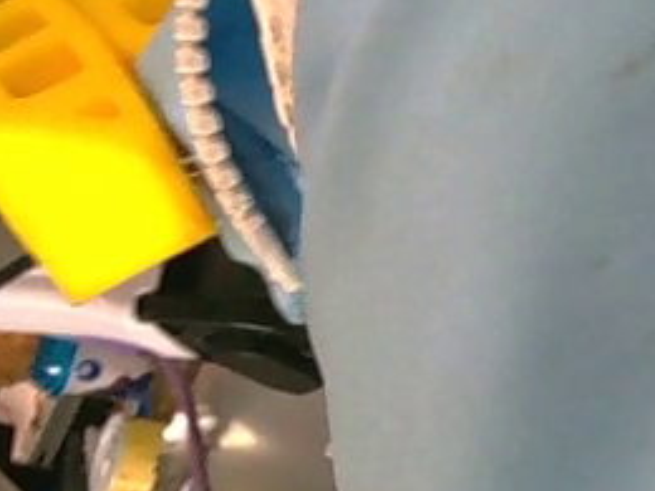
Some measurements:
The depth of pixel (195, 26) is 130 mm.
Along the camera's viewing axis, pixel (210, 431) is 833 mm out.
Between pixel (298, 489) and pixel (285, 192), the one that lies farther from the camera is pixel (298, 489).
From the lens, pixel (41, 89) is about 148 mm away.
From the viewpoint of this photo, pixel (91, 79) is 143 mm away.
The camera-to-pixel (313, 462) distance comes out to 623 mm.
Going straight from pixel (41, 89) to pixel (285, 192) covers 39 mm.
